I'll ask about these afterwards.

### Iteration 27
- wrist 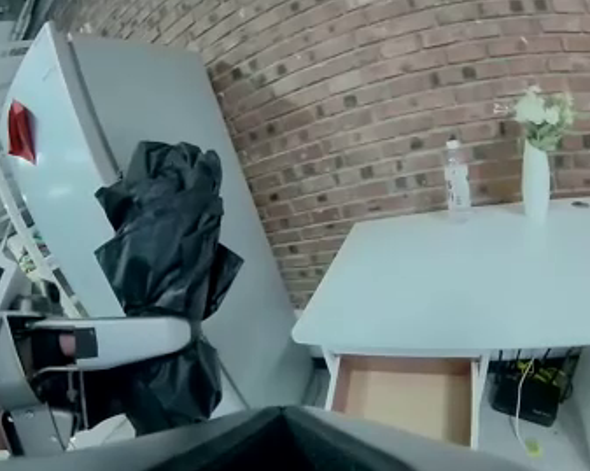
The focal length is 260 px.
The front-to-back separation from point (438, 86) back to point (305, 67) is 110 millimeters.
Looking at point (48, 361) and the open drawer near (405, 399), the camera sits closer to point (48, 361).

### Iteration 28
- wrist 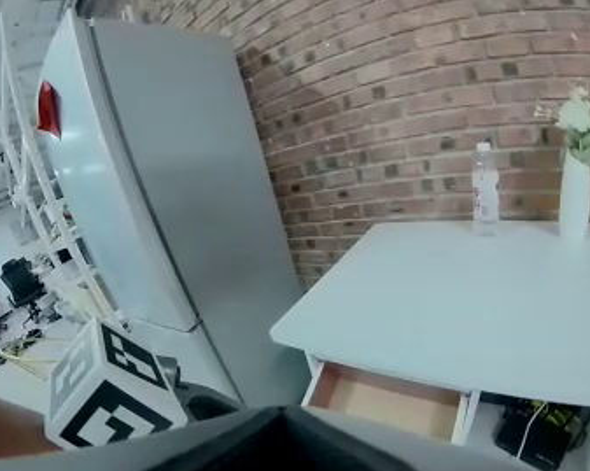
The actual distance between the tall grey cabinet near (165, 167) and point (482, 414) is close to 1333 millimeters.

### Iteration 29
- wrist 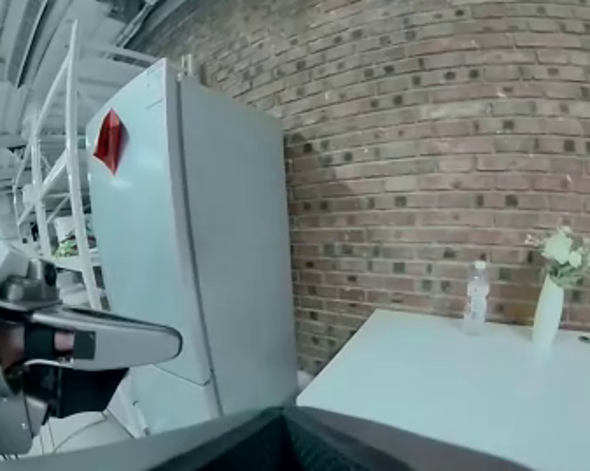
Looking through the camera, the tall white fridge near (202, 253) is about 649 millimeters away.
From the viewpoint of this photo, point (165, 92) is 547 millimeters away.
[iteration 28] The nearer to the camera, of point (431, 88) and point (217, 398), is point (217, 398).
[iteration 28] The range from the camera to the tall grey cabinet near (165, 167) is 607 millimeters.
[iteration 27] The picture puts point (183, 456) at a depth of 54 millimeters.
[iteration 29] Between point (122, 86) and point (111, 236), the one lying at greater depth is point (122, 86).
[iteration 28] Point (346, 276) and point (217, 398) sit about 408 millimeters from each other.
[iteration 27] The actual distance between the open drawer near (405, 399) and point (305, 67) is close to 963 millimeters.
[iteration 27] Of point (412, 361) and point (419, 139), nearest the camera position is point (412, 361).
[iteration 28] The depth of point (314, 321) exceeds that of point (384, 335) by 80 millimeters.
